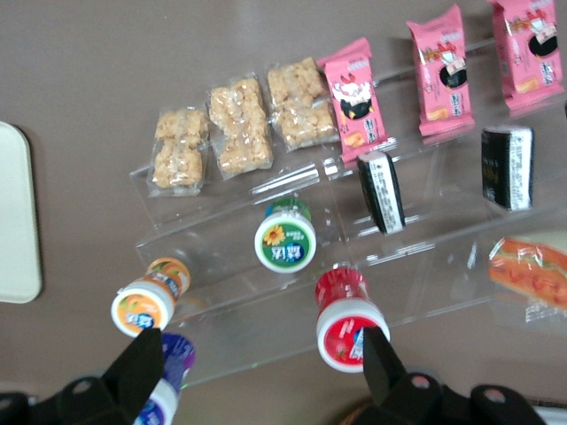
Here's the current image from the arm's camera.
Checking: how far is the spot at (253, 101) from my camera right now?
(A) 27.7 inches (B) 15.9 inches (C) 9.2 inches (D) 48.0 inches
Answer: B
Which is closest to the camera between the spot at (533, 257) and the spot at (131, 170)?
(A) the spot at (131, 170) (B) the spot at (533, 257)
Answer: B
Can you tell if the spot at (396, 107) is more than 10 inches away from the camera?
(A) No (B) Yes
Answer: B
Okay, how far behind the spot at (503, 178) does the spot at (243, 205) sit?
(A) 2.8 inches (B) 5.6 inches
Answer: B
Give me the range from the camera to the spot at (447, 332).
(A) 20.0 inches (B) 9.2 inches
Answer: A
